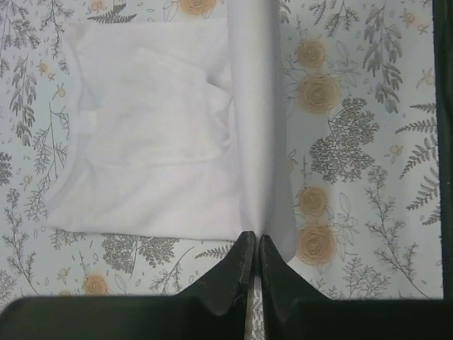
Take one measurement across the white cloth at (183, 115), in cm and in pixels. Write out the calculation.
Physical size: about 23.1 cm
Edges: (169, 236), (194, 21)
Apparent size = sqrt((194 - 169)^2 + (236 - 21)^2) = 216 px
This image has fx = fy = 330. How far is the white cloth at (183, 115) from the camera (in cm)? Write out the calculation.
Depth = focal length * physical size / apparent size = 330 * 23.1 / 216 = 35.3 cm
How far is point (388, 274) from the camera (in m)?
0.297
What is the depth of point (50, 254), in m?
0.360
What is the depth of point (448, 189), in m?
0.292
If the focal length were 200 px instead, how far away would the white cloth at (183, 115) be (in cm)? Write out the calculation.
Depth = focal length * physical size / apparent size = 200 * 23.1 / 216 = 21.4 cm
